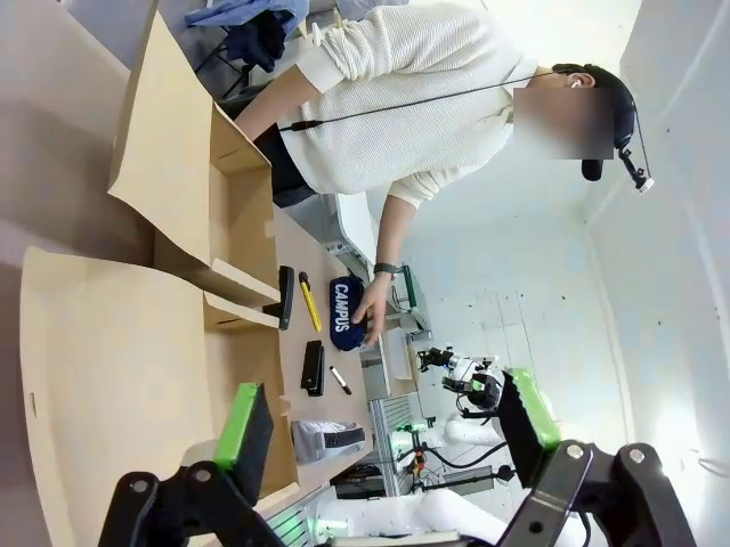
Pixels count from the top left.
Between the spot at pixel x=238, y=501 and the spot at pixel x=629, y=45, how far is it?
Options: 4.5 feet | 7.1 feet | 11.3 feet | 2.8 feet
11.3 feet

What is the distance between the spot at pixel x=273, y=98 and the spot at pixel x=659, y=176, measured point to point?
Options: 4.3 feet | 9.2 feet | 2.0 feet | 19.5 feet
9.2 feet

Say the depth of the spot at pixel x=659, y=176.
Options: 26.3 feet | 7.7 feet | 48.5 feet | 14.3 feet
7.7 feet

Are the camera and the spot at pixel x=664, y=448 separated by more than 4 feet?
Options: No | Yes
Yes

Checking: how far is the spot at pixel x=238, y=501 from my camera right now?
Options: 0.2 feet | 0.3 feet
0.3 feet

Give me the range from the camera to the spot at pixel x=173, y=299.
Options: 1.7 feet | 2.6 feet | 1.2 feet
1.2 feet

